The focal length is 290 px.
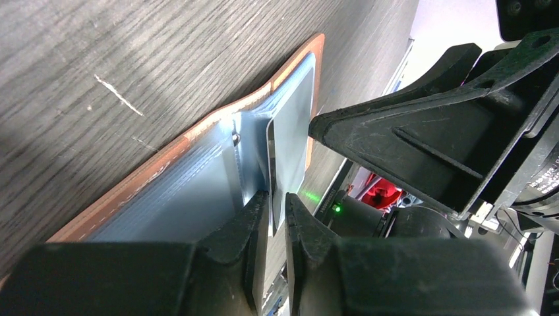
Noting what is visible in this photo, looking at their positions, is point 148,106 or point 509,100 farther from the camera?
point 509,100

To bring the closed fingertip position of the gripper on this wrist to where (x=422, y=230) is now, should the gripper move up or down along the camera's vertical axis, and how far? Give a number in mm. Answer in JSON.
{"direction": "down", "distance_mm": 57}

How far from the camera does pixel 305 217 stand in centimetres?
10.1

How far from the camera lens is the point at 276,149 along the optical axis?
0.451 feet

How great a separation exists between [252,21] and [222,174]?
58 mm

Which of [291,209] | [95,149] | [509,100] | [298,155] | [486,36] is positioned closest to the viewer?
[95,149]

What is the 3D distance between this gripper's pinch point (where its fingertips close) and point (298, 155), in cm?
3.8

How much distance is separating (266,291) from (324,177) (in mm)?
129

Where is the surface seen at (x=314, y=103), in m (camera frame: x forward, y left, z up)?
(0.184, -0.023, 0.037)

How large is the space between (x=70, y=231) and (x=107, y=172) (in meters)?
0.017

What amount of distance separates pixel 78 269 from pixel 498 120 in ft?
0.570

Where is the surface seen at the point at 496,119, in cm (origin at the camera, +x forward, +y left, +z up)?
(14.1, -10.8, 2.0)

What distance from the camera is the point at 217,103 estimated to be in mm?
103

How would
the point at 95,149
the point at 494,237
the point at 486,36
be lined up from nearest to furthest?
1. the point at 95,149
2. the point at 486,36
3. the point at 494,237

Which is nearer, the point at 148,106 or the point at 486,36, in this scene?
the point at 148,106

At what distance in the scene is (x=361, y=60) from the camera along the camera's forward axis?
24.2 cm

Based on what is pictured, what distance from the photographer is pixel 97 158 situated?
7.1 centimetres

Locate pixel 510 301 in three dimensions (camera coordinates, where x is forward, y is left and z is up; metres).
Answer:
(0.030, -0.024, -0.015)

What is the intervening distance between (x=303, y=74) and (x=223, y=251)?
100 mm

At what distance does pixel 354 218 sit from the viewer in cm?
33.4

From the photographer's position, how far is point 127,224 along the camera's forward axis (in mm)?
83

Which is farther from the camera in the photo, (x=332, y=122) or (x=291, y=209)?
(x=332, y=122)

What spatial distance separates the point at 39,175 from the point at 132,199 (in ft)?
0.081

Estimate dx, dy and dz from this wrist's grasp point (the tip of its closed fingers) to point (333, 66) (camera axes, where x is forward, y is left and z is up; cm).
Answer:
(4.1, -3.9, 8.1)

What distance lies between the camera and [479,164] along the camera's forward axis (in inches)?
5.52

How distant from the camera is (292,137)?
15.4 cm

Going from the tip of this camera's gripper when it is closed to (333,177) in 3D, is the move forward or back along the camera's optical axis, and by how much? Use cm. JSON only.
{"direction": "forward", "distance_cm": 19.4}
